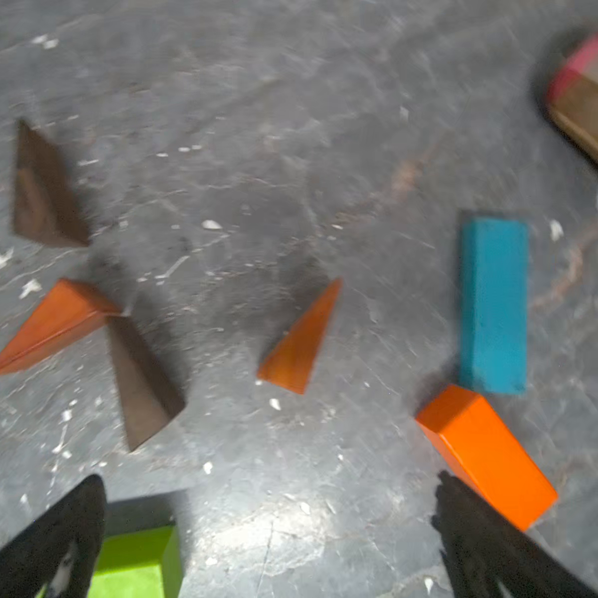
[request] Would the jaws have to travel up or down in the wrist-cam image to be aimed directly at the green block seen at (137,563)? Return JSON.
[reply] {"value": "down"}
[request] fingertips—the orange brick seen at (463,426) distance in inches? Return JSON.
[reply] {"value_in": 4.6}
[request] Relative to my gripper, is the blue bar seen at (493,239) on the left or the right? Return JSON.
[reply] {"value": "right"}
